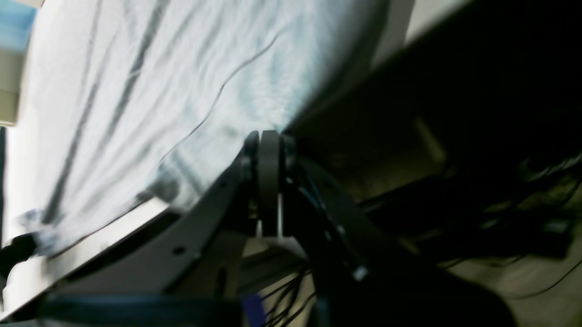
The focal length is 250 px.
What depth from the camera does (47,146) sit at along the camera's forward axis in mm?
416

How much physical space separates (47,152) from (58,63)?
155mm

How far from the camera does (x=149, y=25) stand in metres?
0.277

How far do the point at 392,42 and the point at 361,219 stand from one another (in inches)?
4.62

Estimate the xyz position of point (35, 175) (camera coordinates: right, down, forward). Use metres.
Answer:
(-0.446, 0.020, 0.429)

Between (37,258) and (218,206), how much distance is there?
1.782 ft

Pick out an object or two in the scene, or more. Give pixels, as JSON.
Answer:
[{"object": "beige floor", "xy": [482, 281]}]

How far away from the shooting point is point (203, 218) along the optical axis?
68 millimetres

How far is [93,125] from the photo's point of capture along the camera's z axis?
334mm

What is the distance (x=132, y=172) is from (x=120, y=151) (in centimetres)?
4.5

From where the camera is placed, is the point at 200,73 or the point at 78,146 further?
the point at 78,146

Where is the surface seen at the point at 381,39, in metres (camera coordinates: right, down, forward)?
(0.052, -0.072, 0.143)

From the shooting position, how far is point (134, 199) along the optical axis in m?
0.261

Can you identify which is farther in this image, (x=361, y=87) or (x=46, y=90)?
(x=46, y=90)

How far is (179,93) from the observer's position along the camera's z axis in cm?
23.3

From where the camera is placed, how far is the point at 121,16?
31.5 cm

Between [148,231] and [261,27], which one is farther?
[148,231]

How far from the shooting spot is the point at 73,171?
357mm
